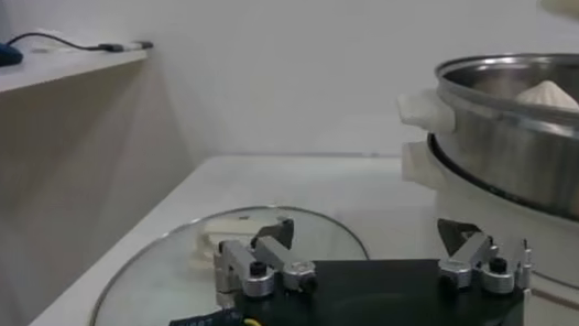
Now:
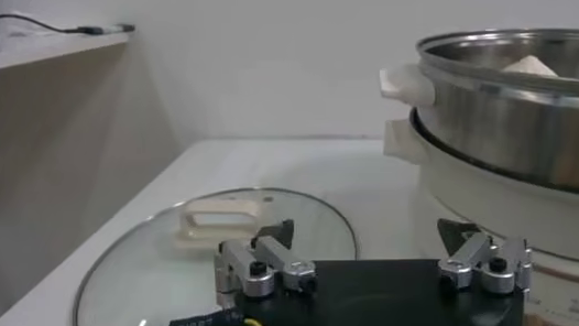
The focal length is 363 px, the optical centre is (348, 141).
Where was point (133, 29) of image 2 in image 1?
[152, 46]
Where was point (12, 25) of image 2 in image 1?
[36, 42]
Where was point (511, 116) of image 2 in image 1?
[530, 146]
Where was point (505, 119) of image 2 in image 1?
[526, 150]
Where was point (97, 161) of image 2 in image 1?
[112, 174]
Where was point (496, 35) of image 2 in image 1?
[514, 59]
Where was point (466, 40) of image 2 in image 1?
[484, 63]
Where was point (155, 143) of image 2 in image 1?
[170, 158]
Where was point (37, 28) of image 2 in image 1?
[61, 45]
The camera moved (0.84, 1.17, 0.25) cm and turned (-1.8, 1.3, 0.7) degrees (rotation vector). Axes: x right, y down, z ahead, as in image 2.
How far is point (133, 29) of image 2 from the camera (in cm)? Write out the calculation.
Match in image 1: (152, 46)
Lens distortion: small
Without the rotation = (152, 46) rotated by (1.8, -1.3, -0.7) degrees = (138, 35)
Parallax in y = 35 − 29 = 6 px, too small to triangulate
Estimated depth ≈ 65.2 cm
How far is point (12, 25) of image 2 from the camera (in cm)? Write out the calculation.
Match in image 1: (36, 42)
Lens distortion: small
Without the rotation = (36, 42) rotated by (1.8, -1.3, -0.7) degrees = (17, 31)
Parallax in y = 31 − 25 = 6 px, too small to triangulate
Estimated depth ≈ 63.0 cm
